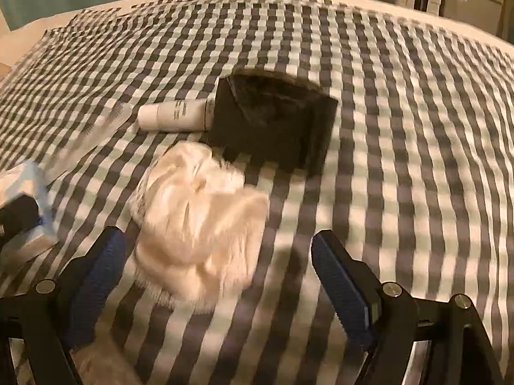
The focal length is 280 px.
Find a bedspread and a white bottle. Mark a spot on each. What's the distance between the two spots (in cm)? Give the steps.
Bedspread: at (448, 182), depth ~ 12.5 cm
White bottle: at (178, 115), depth ~ 19.1 cm
Gap across the image ~ 17.2 cm
Depth gap = 19.1 - 12.5 = 6.6 cm
Straight-line distance = sqrt(gap across the image**2 + depth gap**2) = sqrt(17.2**2 + 6.6**2) = 18.4 cm
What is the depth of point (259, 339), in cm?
10.5
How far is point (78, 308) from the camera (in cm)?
6.5
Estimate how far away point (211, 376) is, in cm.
9.6
